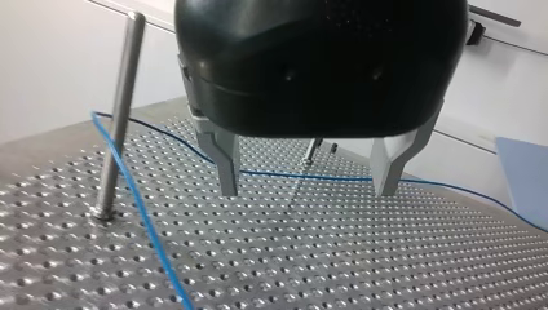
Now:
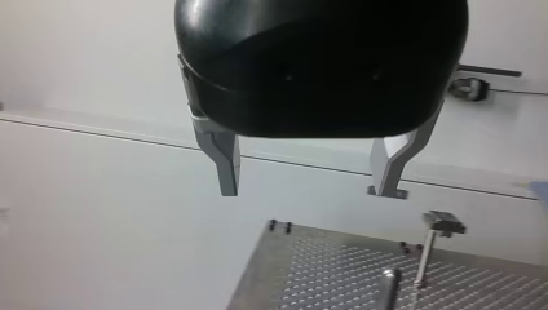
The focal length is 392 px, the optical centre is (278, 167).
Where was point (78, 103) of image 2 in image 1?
out of view
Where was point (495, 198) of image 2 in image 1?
[454, 143]
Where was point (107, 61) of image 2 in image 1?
out of view
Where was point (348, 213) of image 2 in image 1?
hidden
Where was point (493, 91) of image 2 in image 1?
[489, 38]
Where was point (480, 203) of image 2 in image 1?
[437, 145]
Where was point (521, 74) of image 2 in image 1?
[520, 24]
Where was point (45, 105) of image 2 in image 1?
out of view
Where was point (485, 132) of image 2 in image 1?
[471, 82]
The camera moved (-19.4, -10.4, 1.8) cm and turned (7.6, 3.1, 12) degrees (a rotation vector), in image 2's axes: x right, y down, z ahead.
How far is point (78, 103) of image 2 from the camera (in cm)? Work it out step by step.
Same point in image 1: out of view, so can't triangulate
Depth by eye ≈ 147.7 cm
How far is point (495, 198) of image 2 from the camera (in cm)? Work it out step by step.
Same point in image 1: (454, 143)
Lens distortion: small
Without the rotation = (454, 143) rotated by (-7.6, -3.1, -12) degrees = (425, 162)
Parallax in x = 425 − 495 = -70 px
Pixels from centre = 425 − 278 = 147 px
Depth = (focal length × move right − pixels from centre × move ahead) / parallax = (392 × (-19.4) − 147 × 1.8) / (-70) = (-7604.8 − 264.6) / (-70) = -7869.4 / (-70) = 112.4 cm
